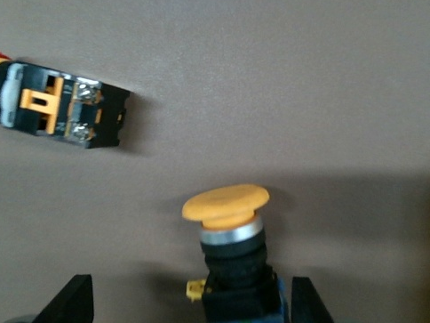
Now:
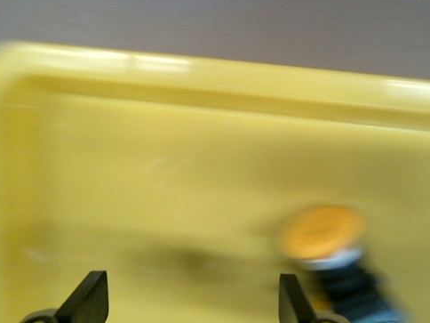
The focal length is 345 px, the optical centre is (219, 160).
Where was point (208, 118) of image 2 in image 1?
out of view
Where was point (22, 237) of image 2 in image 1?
out of view
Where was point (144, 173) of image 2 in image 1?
out of view
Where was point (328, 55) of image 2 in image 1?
out of view
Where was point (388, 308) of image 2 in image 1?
moved
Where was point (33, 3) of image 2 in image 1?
out of view
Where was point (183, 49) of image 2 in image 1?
out of view
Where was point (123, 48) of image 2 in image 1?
out of view
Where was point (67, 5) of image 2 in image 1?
out of view
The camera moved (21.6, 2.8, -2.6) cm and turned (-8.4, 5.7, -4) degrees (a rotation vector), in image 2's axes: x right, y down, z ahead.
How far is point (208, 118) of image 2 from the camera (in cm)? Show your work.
In image 1: out of view, so can't triangulate
Estimated depth ≈ 19.1 cm
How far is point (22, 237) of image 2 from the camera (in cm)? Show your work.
In image 1: out of view, so can't triangulate
Estimated depth ≈ 19.8 cm
